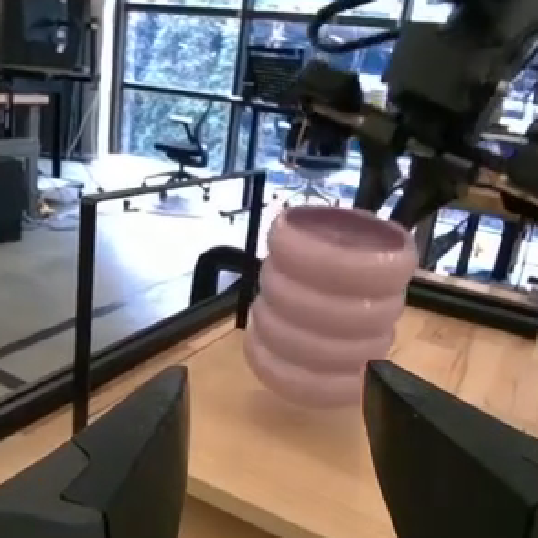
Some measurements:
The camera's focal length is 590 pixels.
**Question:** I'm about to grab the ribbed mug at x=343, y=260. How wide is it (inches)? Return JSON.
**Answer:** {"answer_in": 3.2}

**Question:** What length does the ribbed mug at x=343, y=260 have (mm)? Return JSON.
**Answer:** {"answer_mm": 125}

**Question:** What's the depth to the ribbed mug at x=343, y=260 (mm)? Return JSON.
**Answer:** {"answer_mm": 318}

